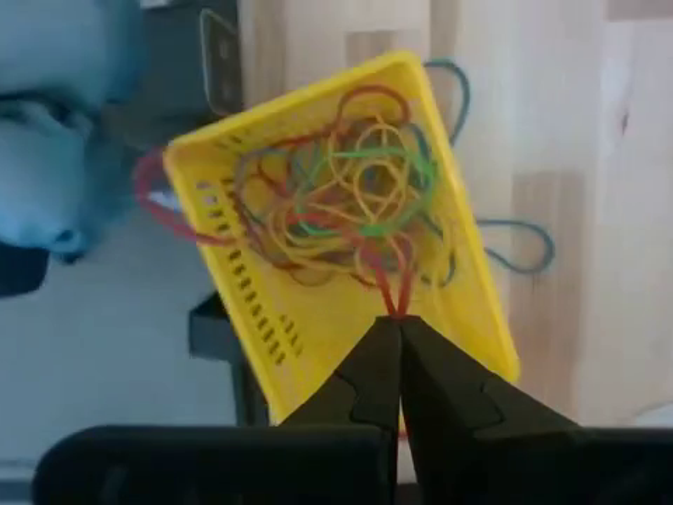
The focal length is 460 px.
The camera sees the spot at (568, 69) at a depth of 22.5 cm.
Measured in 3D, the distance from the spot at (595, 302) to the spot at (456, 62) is 15.1 cm.
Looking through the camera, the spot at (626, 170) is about 23.2 cm away.
